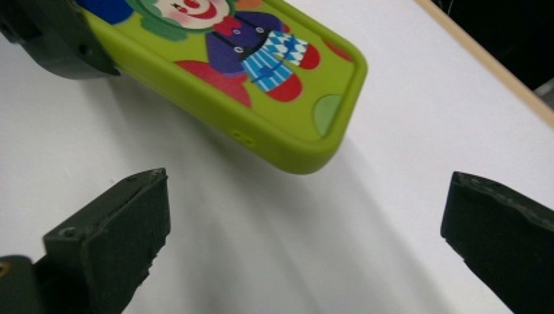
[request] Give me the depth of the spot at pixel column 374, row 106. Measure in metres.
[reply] 0.219 m.
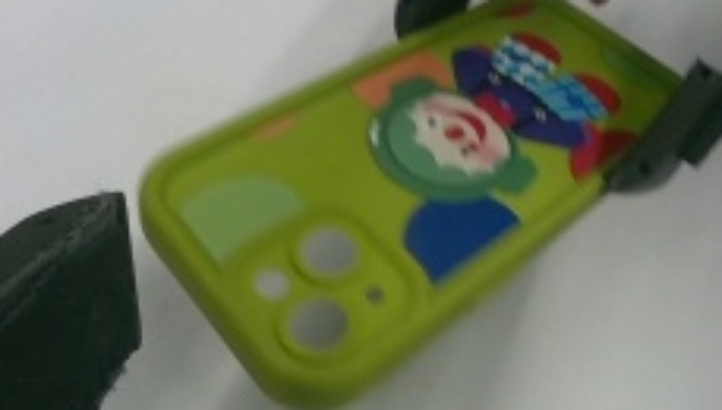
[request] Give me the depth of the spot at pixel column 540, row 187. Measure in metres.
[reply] 0.174 m.
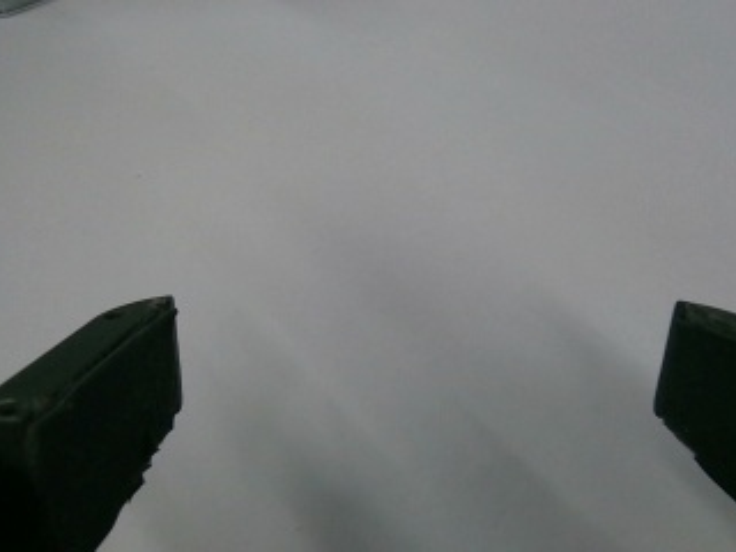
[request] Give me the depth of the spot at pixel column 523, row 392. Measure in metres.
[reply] 0.134 m.
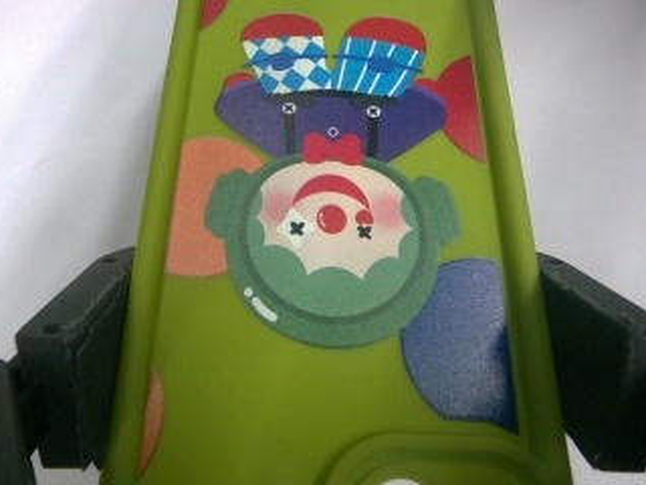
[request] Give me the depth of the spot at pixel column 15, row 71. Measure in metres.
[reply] 0.160 m.
